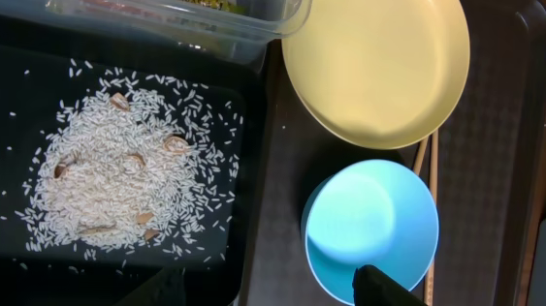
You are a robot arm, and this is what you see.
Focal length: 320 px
[request] you're the gripper. is the shallow black tray located at column 19, row 45 less than 30cm from your fingertips? True or false?
[reply] true
[request] After going 7cm forward, am I still short of the light blue round bowl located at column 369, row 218? True or false?
[reply] true
[request] For the light blue round bowl, what's the left/right correction for the gripper (cm)? Round it. Use signs: + is right.
[reply] 10
